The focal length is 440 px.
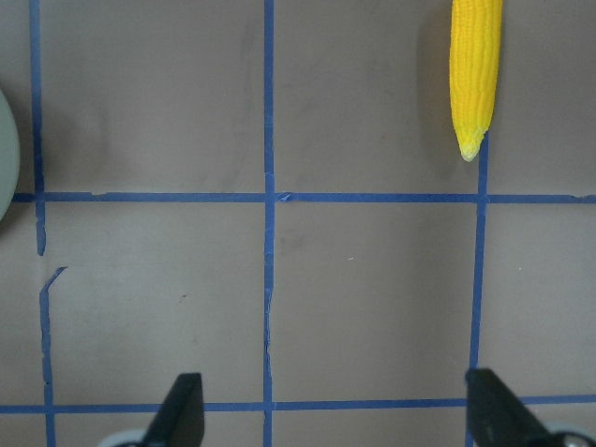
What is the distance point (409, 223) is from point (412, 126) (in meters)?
0.11

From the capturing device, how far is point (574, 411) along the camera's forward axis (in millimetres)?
524

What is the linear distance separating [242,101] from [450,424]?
446mm

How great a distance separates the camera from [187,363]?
0.50 metres

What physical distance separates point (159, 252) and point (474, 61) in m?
0.38

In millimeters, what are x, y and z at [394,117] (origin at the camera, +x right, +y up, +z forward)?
(105, 116, 476)

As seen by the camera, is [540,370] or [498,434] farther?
[540,370]

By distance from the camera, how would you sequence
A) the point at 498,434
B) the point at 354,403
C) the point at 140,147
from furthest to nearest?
the point at 354,403
the point at 140,147
the point at 498,434

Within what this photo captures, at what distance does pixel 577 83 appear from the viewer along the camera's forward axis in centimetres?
48.0

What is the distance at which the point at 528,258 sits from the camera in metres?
0.50

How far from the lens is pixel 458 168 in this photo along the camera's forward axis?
19.10 inches

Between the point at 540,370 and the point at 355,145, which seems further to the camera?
the point at 540,370

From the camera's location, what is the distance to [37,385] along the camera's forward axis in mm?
492

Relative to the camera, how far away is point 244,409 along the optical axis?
0.50 metres

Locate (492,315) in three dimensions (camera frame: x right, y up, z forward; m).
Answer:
(0.226, -0.107, 0.506)

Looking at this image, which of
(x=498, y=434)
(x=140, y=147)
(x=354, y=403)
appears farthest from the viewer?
(x=354, y=403)

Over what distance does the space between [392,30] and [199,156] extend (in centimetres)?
24.7

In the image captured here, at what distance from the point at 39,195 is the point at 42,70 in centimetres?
13.1

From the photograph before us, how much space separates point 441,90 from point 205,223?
0.30 meters

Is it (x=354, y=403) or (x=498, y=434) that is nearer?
(x=498, y=434)

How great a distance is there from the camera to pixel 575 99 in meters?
0.48

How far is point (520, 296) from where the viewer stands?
50.5 cm

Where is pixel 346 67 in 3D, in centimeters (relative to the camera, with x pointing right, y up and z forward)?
(5.2, 16.7, 46.8)
